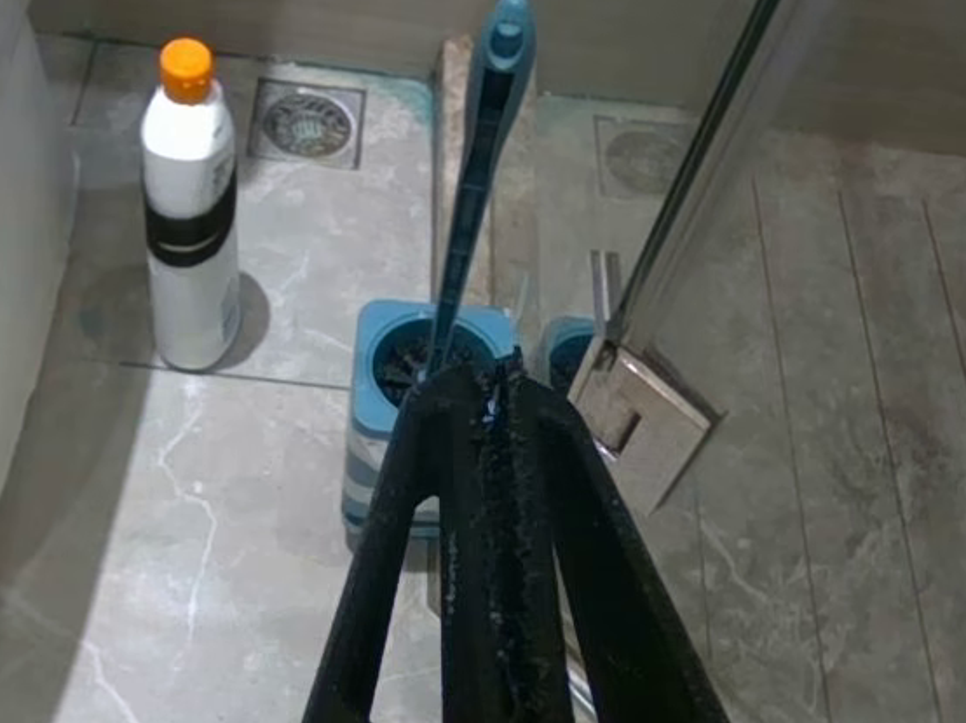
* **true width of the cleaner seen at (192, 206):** 0.062 m
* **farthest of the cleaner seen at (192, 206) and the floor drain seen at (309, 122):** the floor drain
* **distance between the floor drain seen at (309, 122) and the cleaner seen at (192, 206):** 0.320 m
